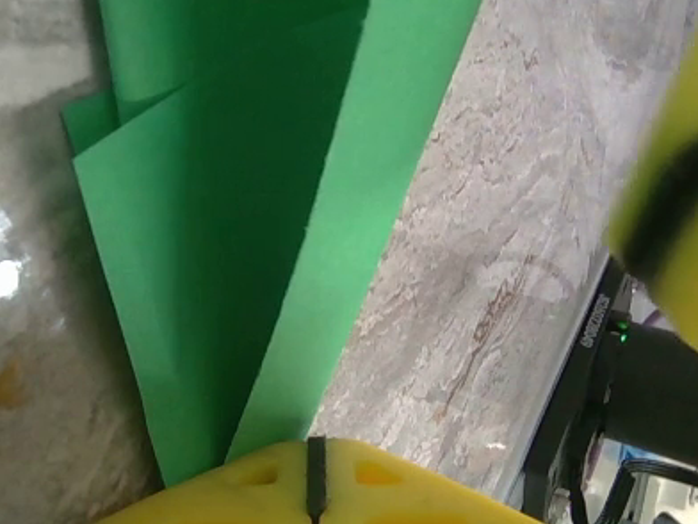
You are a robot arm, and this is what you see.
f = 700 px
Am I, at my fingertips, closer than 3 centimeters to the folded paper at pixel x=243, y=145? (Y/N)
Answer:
N
